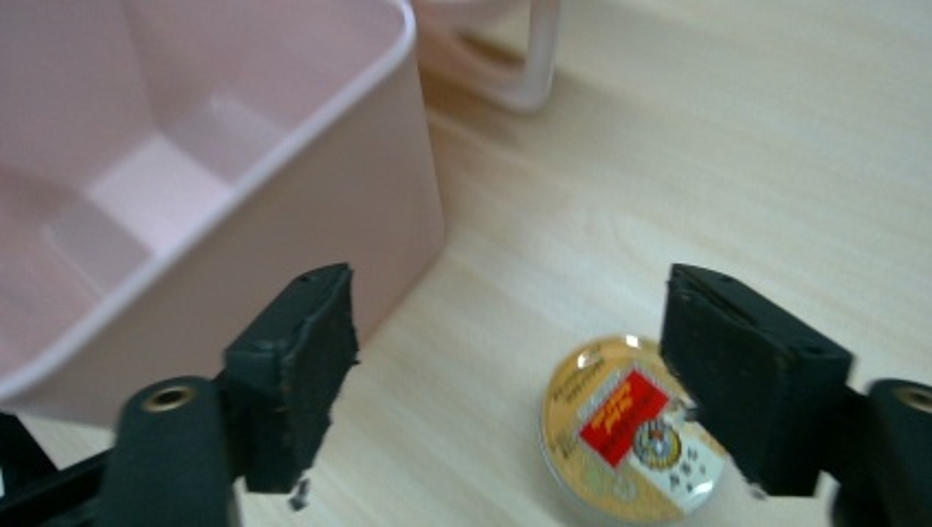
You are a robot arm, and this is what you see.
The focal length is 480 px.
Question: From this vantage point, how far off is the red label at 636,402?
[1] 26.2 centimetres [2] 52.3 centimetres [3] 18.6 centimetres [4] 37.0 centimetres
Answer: [3] 18.6 centimetres

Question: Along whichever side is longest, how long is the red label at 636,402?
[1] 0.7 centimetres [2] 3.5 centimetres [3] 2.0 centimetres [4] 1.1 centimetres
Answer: [2] 3.5 centimetres

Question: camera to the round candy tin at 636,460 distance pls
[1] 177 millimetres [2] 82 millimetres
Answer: [1] 177 millimetres

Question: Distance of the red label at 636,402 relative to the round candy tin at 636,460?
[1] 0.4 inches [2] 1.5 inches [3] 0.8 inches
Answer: [3] 0.8 inches

